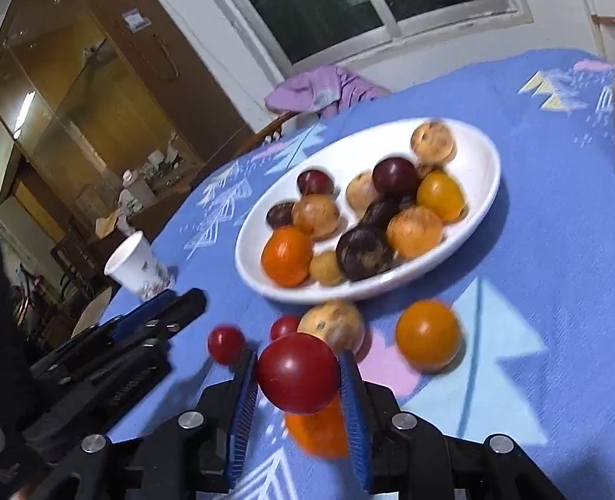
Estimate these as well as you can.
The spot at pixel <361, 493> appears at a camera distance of 0.13m.
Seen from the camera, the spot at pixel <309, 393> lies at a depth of 0.11m.
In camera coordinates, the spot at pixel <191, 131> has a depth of 1.21m.
